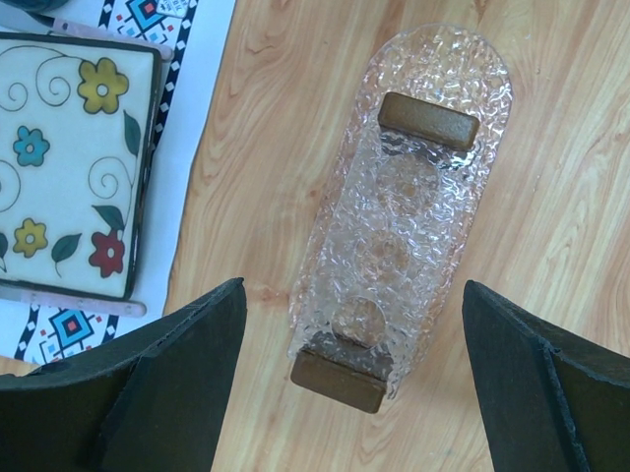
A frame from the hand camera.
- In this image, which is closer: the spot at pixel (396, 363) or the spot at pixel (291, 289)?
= spot at pixel (396, 363)
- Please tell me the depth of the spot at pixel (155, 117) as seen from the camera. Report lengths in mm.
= 362
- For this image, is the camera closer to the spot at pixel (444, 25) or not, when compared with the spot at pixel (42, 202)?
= yep
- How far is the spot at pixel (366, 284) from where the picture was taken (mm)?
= 267
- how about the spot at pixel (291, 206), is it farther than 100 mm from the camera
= yep
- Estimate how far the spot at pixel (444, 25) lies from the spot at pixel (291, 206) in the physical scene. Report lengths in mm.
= 186
